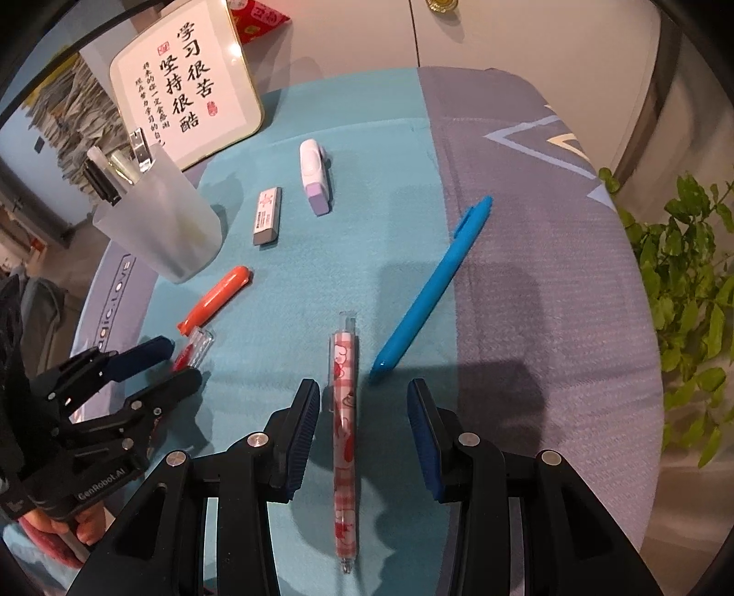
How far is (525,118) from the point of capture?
20.4 cm

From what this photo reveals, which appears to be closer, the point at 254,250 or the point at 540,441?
the point at 540,441

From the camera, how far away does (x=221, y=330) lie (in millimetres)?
172

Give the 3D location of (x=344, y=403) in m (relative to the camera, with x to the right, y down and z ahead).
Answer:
(-0.010, 0.043, 0.130)

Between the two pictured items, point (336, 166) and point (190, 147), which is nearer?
point (336, 166)

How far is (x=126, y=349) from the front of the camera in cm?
18.7

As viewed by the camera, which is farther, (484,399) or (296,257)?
(296,257)

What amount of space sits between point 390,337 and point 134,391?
0.686 ft

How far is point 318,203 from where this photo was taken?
184mm

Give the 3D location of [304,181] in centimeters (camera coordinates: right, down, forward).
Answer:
(-4.2, -9.3, 18.1)

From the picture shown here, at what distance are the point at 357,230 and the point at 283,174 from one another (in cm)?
10.4

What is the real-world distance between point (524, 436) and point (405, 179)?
18.5cm

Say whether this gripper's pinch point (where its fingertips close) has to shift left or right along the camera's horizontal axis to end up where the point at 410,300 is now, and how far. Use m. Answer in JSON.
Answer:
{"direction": "right", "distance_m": 0.024}

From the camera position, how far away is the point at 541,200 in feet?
0.54

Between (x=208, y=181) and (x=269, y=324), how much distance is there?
0.678ft

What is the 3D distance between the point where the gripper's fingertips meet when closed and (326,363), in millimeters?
32

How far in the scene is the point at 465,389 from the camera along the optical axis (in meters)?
0.13

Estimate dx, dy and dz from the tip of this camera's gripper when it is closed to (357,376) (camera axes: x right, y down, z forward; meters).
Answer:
(-0.005, -0.004, 0.015)

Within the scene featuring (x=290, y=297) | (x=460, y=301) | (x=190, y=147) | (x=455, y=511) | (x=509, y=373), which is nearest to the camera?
(x=455, y=511)

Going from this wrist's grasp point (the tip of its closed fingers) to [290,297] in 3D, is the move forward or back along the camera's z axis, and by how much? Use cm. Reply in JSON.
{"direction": "forward", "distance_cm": 4.2}

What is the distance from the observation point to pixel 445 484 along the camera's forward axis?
66 millimetres

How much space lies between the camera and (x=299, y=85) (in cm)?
31.8

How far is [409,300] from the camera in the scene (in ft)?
0.51

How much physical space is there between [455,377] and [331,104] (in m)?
0.32

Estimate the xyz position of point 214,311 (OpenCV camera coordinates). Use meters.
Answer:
(-0.104, -0.001, 0.177)

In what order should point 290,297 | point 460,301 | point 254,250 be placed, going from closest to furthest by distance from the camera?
1. point 460,301
2. point 290,297
3. point 254,250

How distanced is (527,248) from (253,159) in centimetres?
26.6
